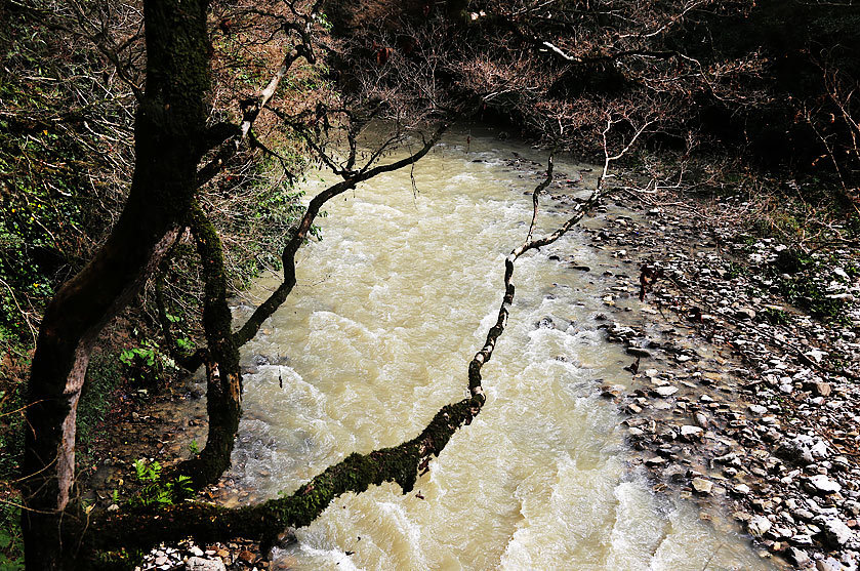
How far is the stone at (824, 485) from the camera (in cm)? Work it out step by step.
Endpoints: (809, 484), (840, 484)
True span ≈ 30.4 cm
Span in the image = 840 - 809 = 31 px
Focal length ≈ 530 px
Distance from the camera = focal length * true span / span in the image = 530 * 30.4 / 31 = 519.7 cm
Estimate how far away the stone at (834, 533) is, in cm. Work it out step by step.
Endpoints: (822, 534), (854, 534)
True span ≈ 28.8 cm
Span in the image = 854 - 822 = 32 px
Distance from the camera = focal length * true span / span in the image = 530 * 28.8 / 32 = 477.0 cm
